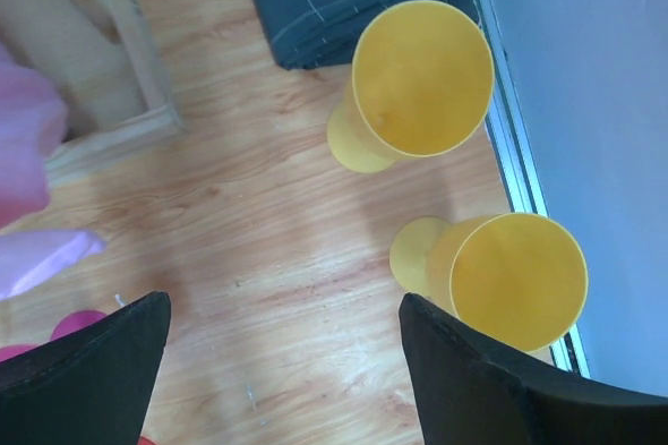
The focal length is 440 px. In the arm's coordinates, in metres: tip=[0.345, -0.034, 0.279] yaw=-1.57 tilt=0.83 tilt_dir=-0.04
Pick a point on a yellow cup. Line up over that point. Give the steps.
Yellow cup: pixel (507, 273)
Spot straight below the gripper: (283, 257)
Gap right in the image ≈ 0.155 m
Gap up in the image ≈ -0.004 m
Image right, in the arm's axes = (cos(yaw), sin(yaw)) = (cos(-1.57), sin(-1.57)) = (0.001, -1.000)
Image up, in the arm's axes = (-sin(yaw), cos(yaw)) = (1.000, 0.001)
Move = gap right × image right + gap up × image up = 0.155 × (0.001, -1.000) + (-0.004) × (1.000, 0.001) = (-0.004, -0.155) m
Target = tip + move = (0.345, -0.034) + (-0.004, -0.155) = (0.341, -0.189) m
Length of the move = √((-0.004)² + (-0.155)²) = 0.155 m
Lined up before the move (within 0.02 m)? 0.155 ≥ 0.02, so no
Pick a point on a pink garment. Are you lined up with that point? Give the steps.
Pink garment: pixel (5, 114)
Spot straight below the gripper: (283, 257)
Gap right in the image ≈ -0.141 m
Gap up in the image ≈ 0.083 m
Image right, in the arm's axes = (cos(yaw), sin(yaw)) = (cos(-1.57), sin(-1.57)) = (0.001, -1.000)
Image up, in the arm's axes = (-sin(yaw), cos(yaw)) = (1.000, 0.001)
Move = gap right × image right + gap up × image up = -0.141 × (0.001, -1.000) + 0.083 × (1.000, 0.001) = (0.083, 0.141) m
Target = tip + move = (0.345, -0.034) + (0.083, 0.141) = (0.428, 0.107) m
Length of the move = √(0.083² + 0.141²) = 0.164 m
Lined up (within 0.02 m)? 0.164 ≥ 0.02, so no
